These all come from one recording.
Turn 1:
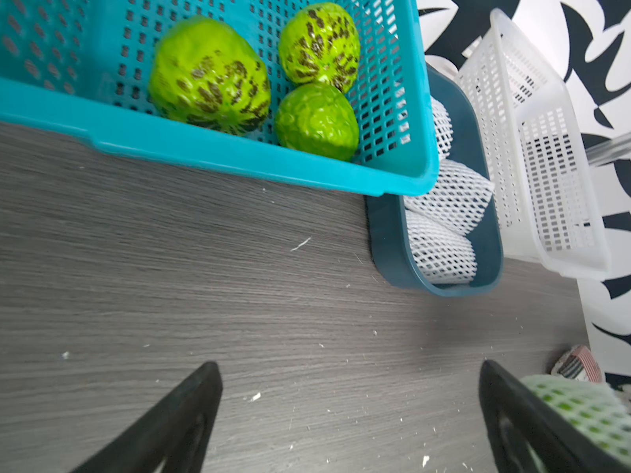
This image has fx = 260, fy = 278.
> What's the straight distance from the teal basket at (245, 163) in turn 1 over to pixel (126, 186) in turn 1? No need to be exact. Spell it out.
one hundred nineteen millimetres
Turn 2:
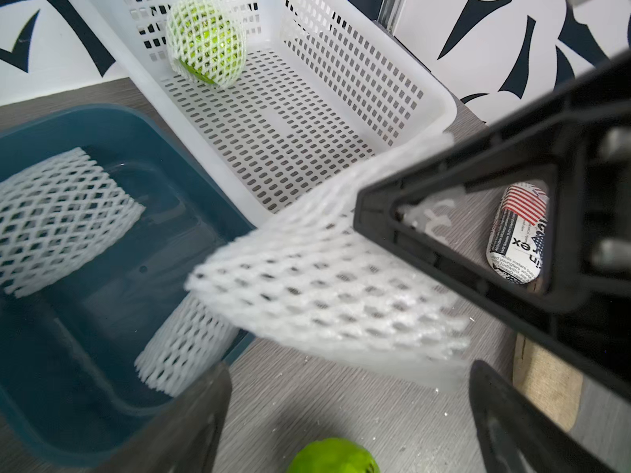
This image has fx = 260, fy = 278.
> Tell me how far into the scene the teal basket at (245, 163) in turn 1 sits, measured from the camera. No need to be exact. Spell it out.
one hundred twenty-six millimetres
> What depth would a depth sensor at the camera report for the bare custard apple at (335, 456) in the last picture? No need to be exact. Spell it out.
one hundred eighty-four millimetres
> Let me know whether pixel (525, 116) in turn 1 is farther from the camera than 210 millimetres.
yes
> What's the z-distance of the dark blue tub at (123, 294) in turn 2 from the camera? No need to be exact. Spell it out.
two hundred fifty millimetres
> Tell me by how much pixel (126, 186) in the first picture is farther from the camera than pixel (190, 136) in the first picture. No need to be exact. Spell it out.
seventy-nine millimetres
